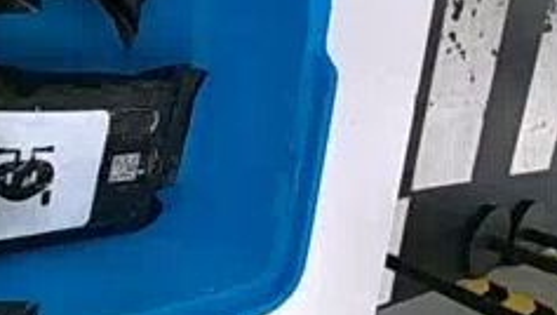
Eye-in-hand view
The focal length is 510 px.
Estimate, in the real 3D scene, the distance from the spot at pixel (48, 245) to the spot at pixel (59, 304).
[a] 0.009 meters
[b] 0.080 meters
[c] 0.038 meters
[d] 0.019 meters
Answer:
c
Which is farther out, the spot at pixel (447, 43) or the spot at pixel (48, 245)?
[a] the spot at pixel (48, 245)
[b] the spot at pixel (447, 43)
Answer:
b
What's the depth of the spot at pixel (250, 309) in this frame?
[a] 0.233 meters
[b] 0.152 meters
Answer:
a
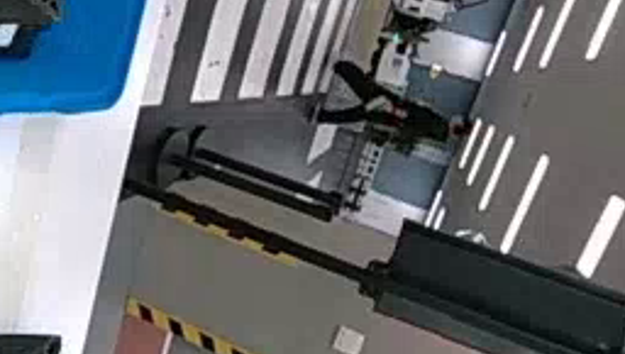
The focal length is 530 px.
Estimate, in the real 3D scene, the distance from the spot at pixel (572, 167) to the spot at pixel (609, 264).
[a] 1.667 meters
[b] 0.759 meters
[c] 3.659 meters
Answer:
a
Which is farther out, the spot at pixel (274, 8) or the spot at pixel (130, 255)?
[a] the spot at pixel (274, 8)
[b] the spot at pixel (130, 255)
Answer:
a
What's the depth of the spot at pixel (318, 284) in this frame?
[a] 1.213 meters
[b] 11.129 meters
[c] 5.316 meters
[d] 2.539 meters
Answer:
d
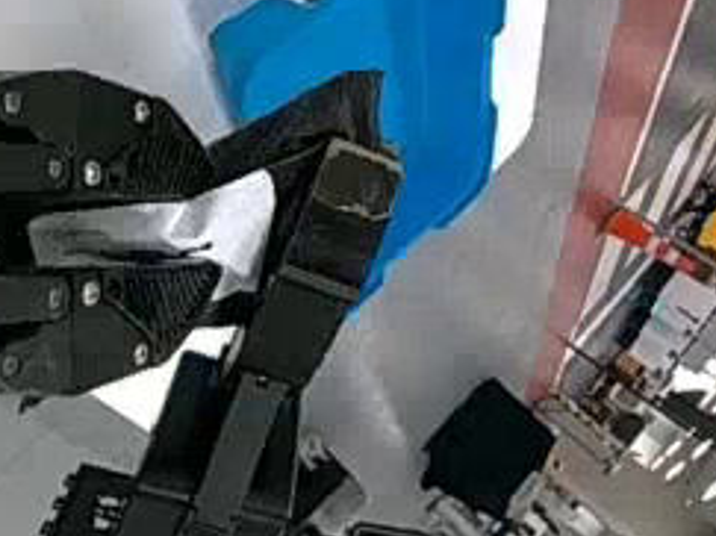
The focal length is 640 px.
Estimate, in the real 3D scene, the distance from the spot at pixel (558, 54) to the spot at pixel (708, 369).
[a] 6.744 meters
[b] 14.194 meters
Answer:
a
Which is farther out, the spot at pixel (467, 290) or the spot at pixel (646, 128)?
[a] the spot at pixel (646, 128)
[b] the spot at pixel (467, 290)
Answer:
a
What's the depth of the spot at pixel (652, 128) in this frame?
[a] 4.204 meters
[b] 8.750 meters
Answer:
a
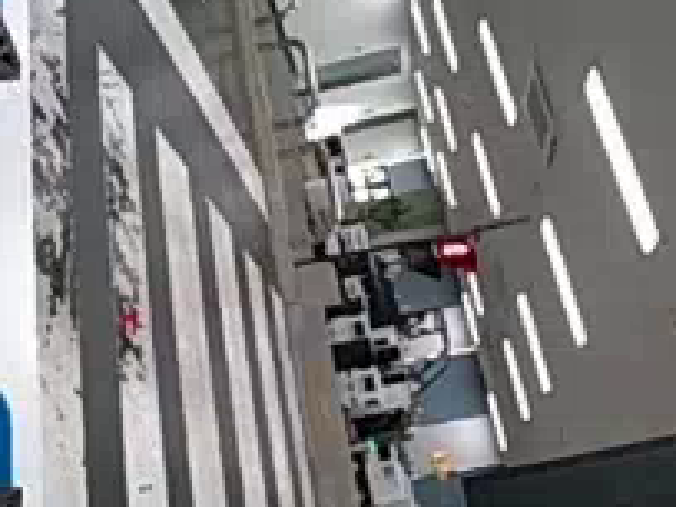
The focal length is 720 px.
Estimate, in the real 3D scene, the distance from the spot at pixel (316, 77) to the spot at pixel (213, 150).
[a] 1.880 meters
[b] 3.725 meters
Answer:
b
Which is farther out, the spot at pixel (316, 77) or the spot at pixel (263, 422)?
[a] the spot at pixel (316, 77)
[b] the spot at pixel (263, 422)
Answer:
a
What's the depth of the spot at pixel (94, 339) in this frame?
[a] 1.326 meters
[b] 5.034 meters
[c] 9.809 meters
[d] 2.584 meters
Answer:
d
